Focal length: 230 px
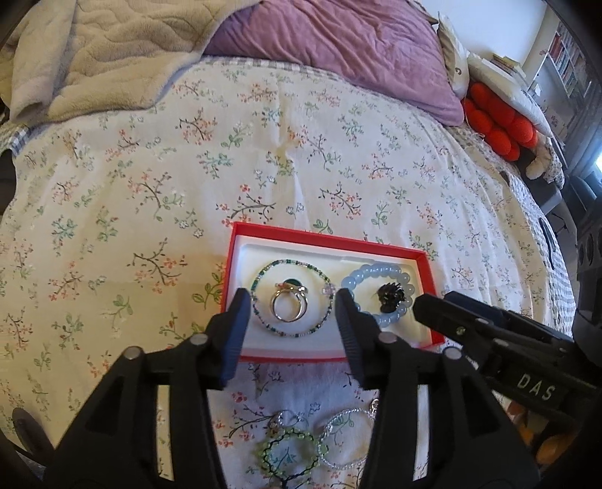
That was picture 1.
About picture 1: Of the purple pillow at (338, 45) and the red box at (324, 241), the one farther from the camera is the purple pillow.
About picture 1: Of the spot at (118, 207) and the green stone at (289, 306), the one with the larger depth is the spot at (118, 207).
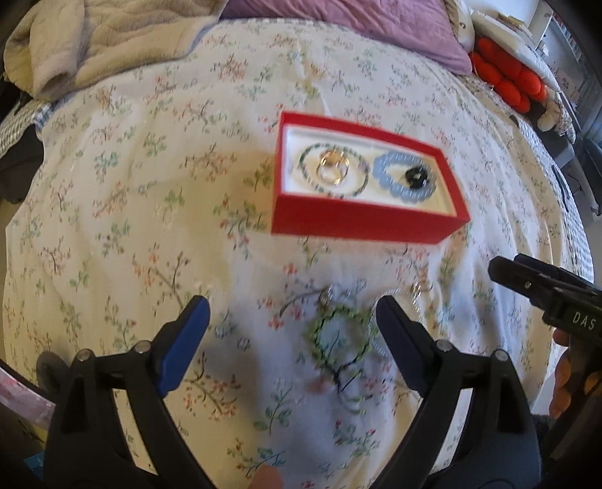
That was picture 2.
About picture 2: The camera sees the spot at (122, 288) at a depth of 157 millimeters.
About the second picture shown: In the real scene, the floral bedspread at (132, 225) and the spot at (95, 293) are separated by 75 millimeters, point to point.
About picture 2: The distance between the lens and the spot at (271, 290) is 174 millimeters.
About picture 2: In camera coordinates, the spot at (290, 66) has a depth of 284 millimeters.
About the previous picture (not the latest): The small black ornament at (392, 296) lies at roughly 174 millimeters from the camera.
